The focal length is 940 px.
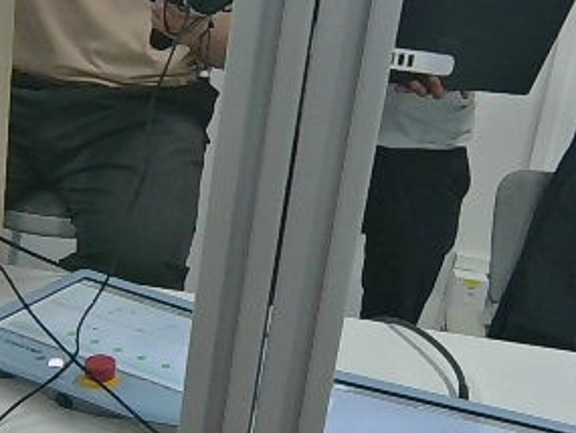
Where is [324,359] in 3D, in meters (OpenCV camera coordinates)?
(0.015, 0.059, 0.390)

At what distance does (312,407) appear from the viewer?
396mm

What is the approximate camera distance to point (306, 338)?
0.391 metres

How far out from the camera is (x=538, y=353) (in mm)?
1143

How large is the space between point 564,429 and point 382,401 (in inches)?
6.89

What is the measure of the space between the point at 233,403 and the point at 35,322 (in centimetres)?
62.0

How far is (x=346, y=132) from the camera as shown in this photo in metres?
0.367

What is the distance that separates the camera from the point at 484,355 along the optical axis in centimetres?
111.4

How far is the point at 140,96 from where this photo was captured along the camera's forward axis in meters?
1.479

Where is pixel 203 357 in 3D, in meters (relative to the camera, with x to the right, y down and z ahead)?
(-0.036, 0.059, 0.394)

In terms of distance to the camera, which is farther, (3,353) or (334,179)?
(3,353)

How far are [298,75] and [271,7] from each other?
2.8cm

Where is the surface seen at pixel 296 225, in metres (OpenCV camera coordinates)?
(0.003, 0.004, 0.375)

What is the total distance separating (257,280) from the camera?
1.253 feet

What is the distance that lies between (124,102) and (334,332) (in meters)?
1.138

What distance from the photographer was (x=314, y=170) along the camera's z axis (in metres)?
0.368

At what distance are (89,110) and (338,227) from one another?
1.146 metres

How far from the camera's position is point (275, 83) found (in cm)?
35.9

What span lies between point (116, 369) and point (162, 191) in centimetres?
46.8
